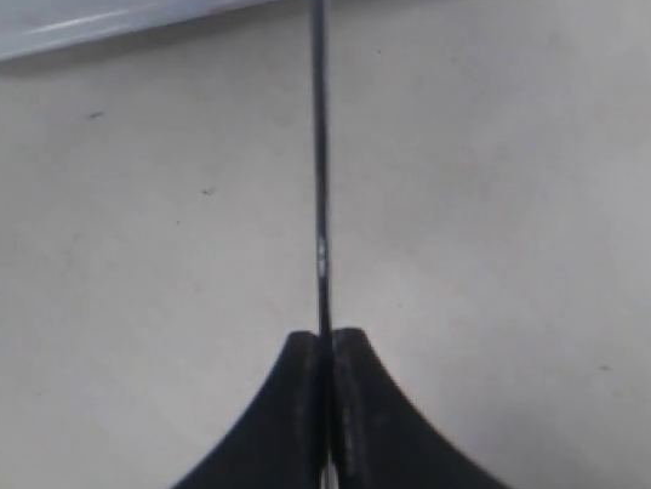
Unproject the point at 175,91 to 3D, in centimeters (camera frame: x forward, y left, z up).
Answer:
(17.4, 4.4, 4.5)

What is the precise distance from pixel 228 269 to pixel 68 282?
0.052 meters

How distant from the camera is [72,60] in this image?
6.80 inches

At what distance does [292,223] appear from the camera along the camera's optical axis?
185 millimetres

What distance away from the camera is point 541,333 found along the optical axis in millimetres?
192

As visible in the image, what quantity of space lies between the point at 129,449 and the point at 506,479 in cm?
12.8

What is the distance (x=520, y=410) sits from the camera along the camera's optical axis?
200 mm

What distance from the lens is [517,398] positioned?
0.651 ft

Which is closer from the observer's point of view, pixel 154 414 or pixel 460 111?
pixel 460 111

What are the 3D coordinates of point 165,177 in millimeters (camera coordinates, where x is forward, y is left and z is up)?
(182, 49, 20)

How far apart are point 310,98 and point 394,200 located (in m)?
0.040

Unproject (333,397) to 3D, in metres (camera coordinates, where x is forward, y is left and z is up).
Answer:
(0.100, -0.001, -0.025)

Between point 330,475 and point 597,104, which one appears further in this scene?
point 597,104

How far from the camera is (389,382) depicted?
0.094 metres

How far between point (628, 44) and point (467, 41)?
0.045 meters

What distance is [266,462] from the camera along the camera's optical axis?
7.4 cm

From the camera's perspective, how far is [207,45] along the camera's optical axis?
0.559ft

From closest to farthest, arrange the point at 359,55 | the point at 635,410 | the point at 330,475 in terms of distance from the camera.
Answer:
the point at 330,475 < the point at 359,55 < the point at 635,410

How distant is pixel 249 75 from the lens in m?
0.173

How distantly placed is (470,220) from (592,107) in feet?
0.154

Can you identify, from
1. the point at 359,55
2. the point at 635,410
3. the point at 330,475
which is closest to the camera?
the point at 330,475

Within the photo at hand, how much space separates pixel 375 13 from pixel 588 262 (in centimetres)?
9.9
